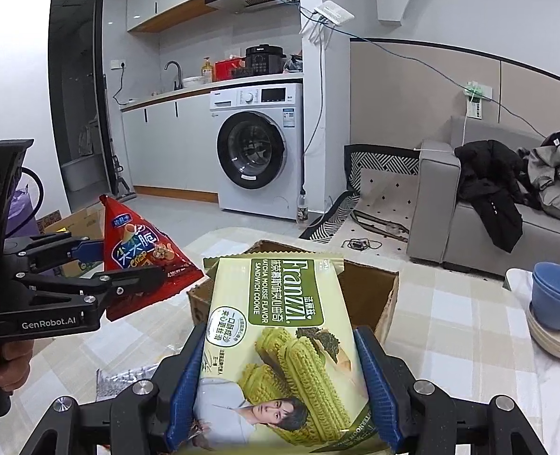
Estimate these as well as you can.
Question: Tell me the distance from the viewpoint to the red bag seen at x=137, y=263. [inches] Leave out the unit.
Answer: 6.7

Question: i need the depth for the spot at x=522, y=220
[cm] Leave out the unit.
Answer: 106.0

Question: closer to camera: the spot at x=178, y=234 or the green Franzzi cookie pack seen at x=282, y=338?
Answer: green Franzzi cookie pack seen at x=282, y=338

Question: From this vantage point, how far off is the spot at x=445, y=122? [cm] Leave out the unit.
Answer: 178.3

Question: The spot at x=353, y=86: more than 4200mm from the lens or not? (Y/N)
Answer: N

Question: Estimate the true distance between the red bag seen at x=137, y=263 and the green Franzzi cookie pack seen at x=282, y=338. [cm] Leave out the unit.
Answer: 12.1

